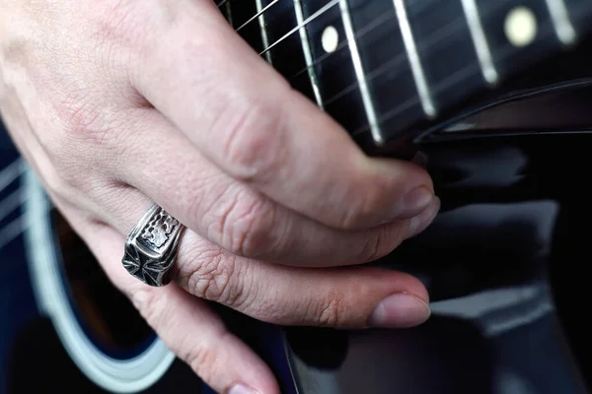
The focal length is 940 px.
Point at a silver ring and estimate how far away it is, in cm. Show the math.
Pixel: (153, 246)
Edge pixels: (144, 282), (162, 209)
Apparent size = √((162 - 144)² + (282 - 209)²) = 75 px
Physical size ≈ 1.9 cm
Distance from the camera = focal length · physical size / apparent size = 940 · 1.9 / 75 = 23.8 cm
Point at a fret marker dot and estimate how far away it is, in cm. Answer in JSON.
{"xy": [520, 27], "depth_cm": 17.1}
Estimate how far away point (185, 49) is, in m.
0.20
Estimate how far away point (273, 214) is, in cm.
20.7
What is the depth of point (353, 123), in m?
0.20
